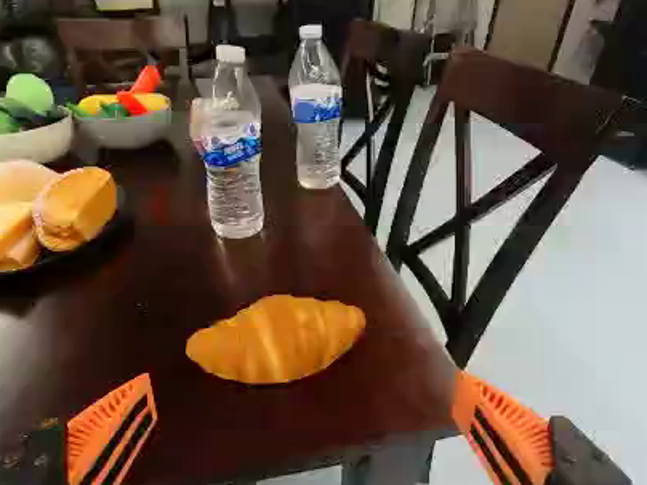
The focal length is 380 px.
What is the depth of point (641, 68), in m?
2.28
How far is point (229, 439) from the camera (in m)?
0.27
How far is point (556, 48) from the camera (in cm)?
450.6
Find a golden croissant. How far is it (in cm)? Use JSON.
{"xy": [276, 340], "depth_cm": 28.4}
